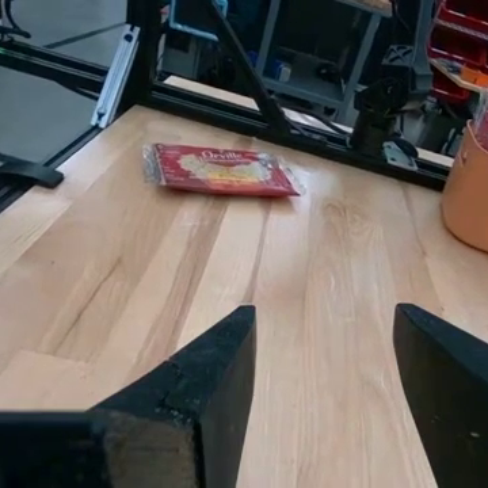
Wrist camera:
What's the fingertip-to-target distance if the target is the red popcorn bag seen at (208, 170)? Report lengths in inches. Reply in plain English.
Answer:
Something like 16.3 inches.
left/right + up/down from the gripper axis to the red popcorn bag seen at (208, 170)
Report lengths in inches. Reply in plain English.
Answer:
Move 3.7 inches to the left and 1.5 inches down.
